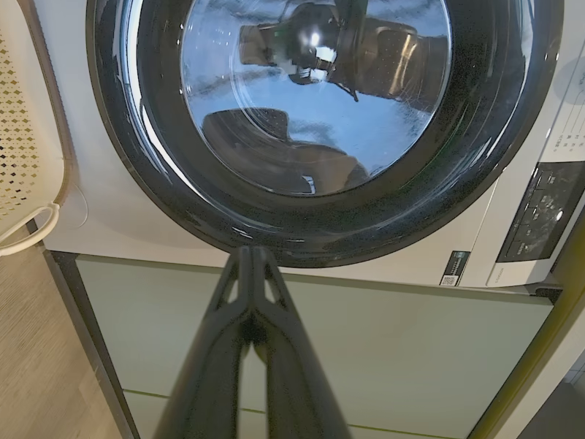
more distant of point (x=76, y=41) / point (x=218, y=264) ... point (x=218, y=264)
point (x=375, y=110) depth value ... 43.3cm
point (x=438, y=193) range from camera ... 44.5cm
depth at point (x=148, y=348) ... 71.8cm
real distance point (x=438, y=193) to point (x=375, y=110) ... 12.5cm
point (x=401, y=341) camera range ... 62.0cm
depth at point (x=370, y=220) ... 47.2cm
